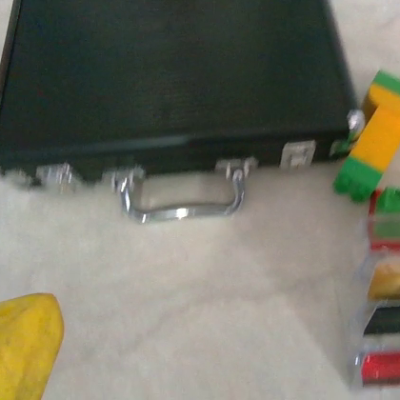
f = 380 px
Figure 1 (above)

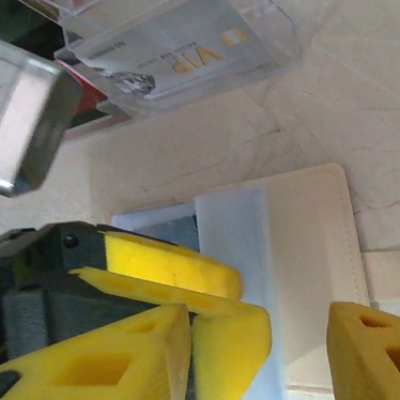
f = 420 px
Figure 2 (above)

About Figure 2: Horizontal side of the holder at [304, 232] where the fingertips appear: left
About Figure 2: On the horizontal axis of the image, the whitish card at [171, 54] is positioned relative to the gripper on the left.
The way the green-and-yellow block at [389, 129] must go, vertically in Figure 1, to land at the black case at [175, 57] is up.
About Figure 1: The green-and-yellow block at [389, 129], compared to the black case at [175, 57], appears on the right side in the image.
